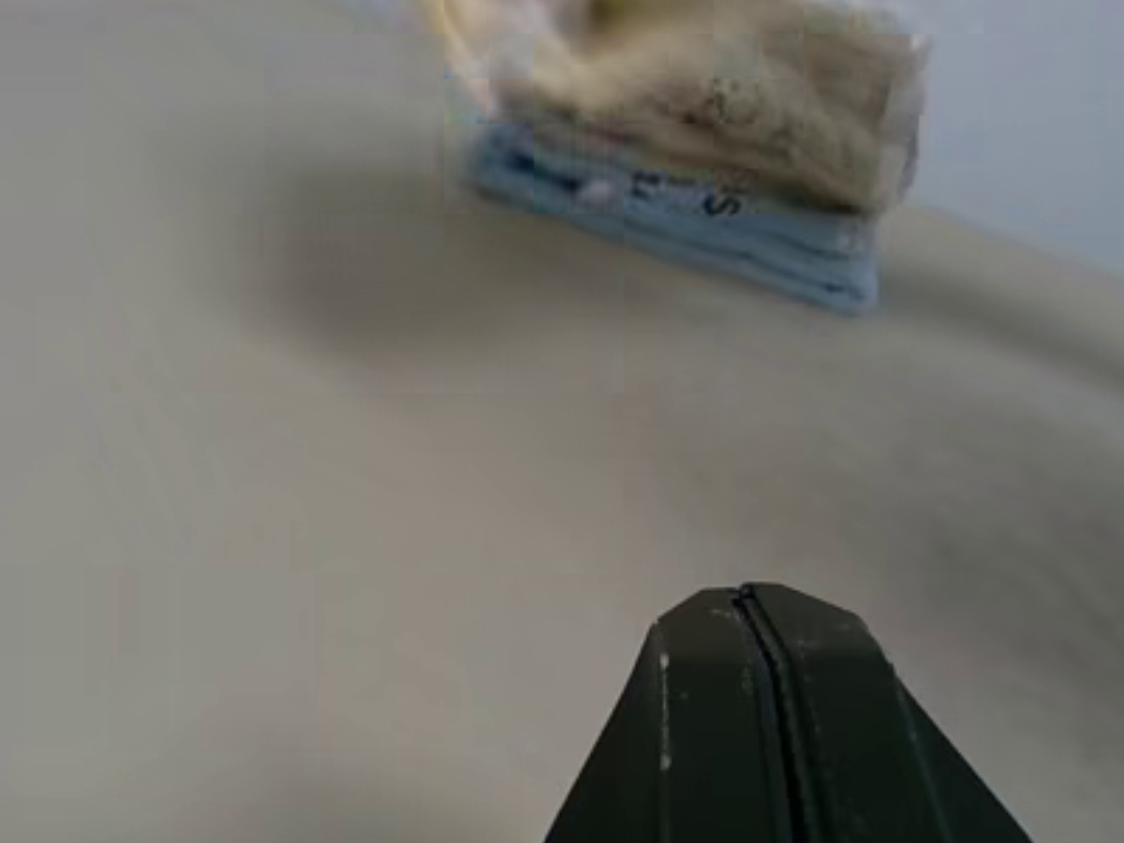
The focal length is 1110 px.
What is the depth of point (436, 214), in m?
0.373
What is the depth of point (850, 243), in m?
0.402
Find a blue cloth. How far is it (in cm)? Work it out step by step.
Position in the image: (807, 254)
Edge pixels: (469, 162), (874, 270)
Apparent span = sqrt((874 - 469)^2 + (270 - 162)^2) = 419 px
True span: about 15.5 cm
Distance = focal length * true span / apparent span = 1110 * 15.5 / 419 = 41.1 cm
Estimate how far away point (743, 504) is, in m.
0.260
